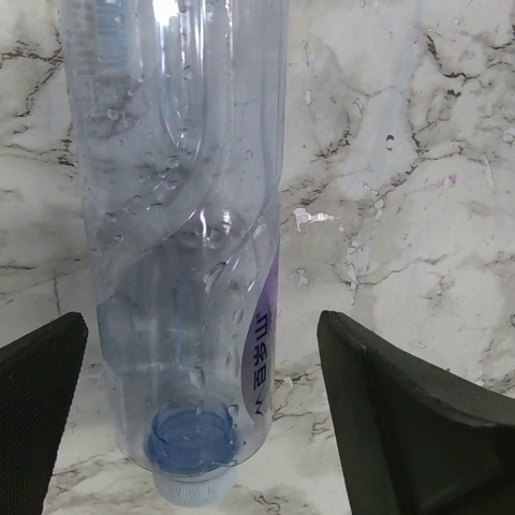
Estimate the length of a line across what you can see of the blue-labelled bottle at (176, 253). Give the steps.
True size ≈ 7.0 cm
Endpoints: (90, 253), (278, 253)
Apparent size = 278 − 90 = 188 px
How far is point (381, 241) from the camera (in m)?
0.198
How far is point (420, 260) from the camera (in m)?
0.208
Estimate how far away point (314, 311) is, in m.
0.200
